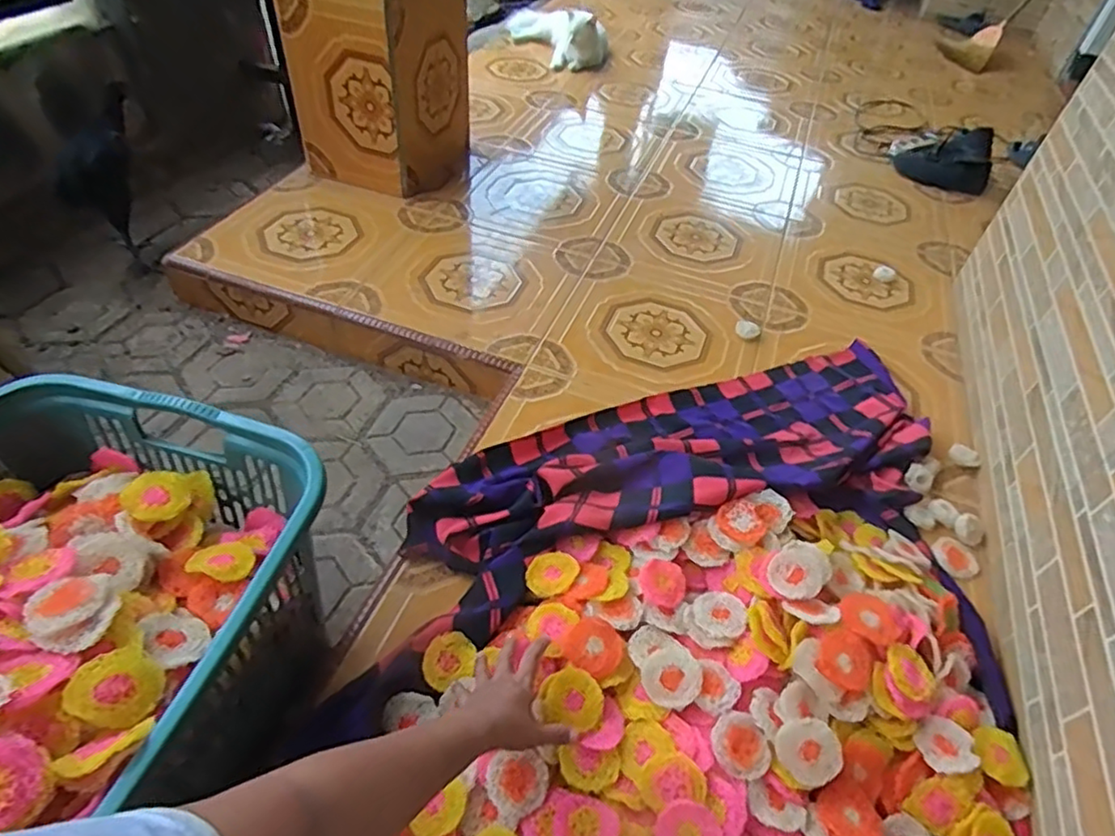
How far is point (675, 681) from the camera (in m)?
0.73
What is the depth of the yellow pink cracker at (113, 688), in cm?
54.4
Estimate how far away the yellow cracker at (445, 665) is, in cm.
76.7
